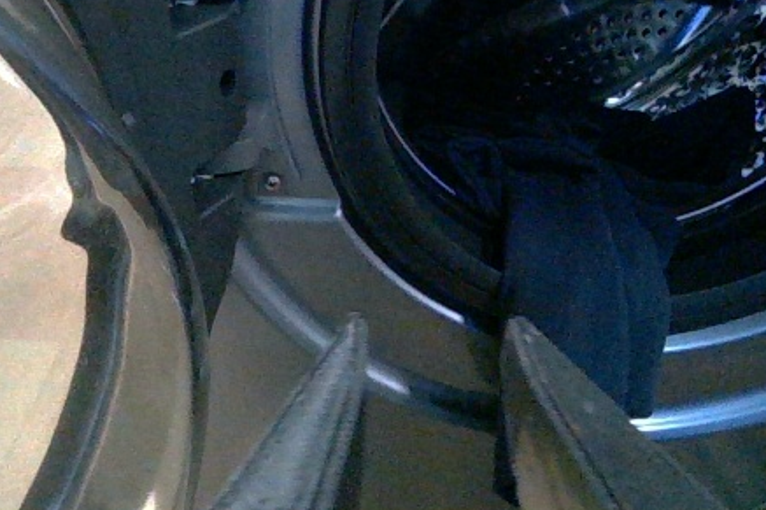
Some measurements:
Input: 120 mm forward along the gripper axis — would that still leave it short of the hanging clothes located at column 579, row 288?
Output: Yes
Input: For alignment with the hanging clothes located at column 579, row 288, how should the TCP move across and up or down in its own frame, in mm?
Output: 123 mm right / 186 mm down
